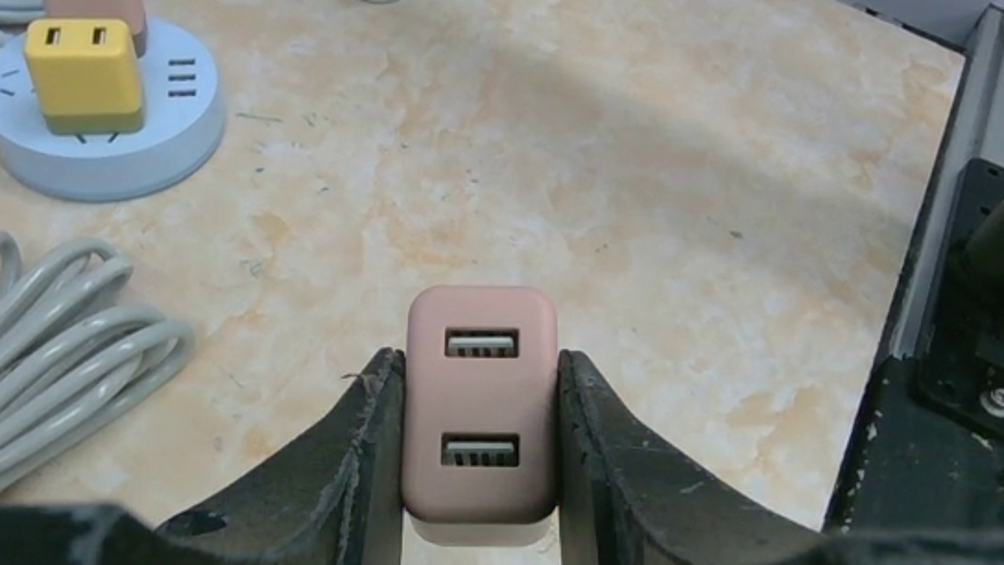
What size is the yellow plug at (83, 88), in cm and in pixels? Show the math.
Real size ≈ 5.0 cm
Edge pixels: (83, 19), (83, 133)
Apparent size = 133 - 19 = 114 px
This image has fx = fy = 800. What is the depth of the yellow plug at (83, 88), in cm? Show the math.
Distance = focal length * real size / apparent size = 800 * 5.0 / 114 = 35.1 cm
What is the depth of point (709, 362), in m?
0.368
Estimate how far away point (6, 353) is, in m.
0.283
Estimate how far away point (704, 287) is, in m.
0.397
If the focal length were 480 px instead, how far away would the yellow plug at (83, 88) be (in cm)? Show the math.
Distance = focal length * real size / apparent size = 480 * 5.0 / 114 = 21.1 cm
